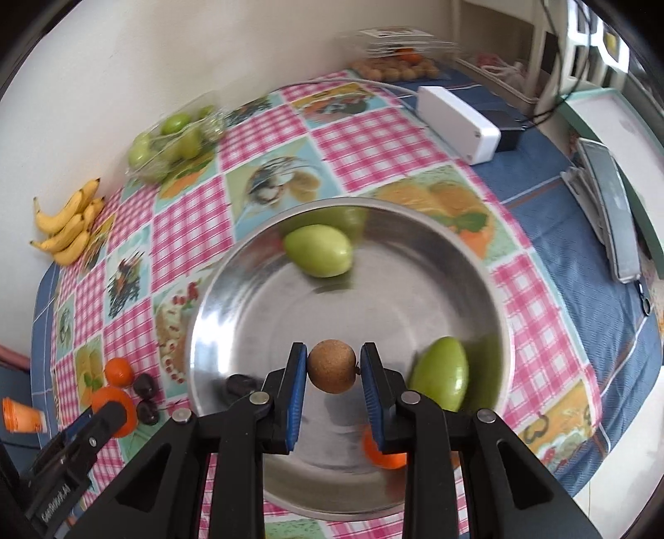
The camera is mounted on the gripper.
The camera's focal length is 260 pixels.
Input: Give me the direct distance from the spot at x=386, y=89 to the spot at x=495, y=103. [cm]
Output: Approx. 17.8 cm
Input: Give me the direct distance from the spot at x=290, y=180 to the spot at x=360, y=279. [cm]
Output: Approx. 13.7 cm
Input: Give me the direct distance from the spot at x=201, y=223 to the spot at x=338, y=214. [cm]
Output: Approx. 16.9 cm
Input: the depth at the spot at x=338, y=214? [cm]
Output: Approx. 19.3 cm
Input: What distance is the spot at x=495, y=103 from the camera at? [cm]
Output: Approx. 25.7 cm
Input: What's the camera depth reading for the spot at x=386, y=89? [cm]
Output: Approx. 29.2 cm
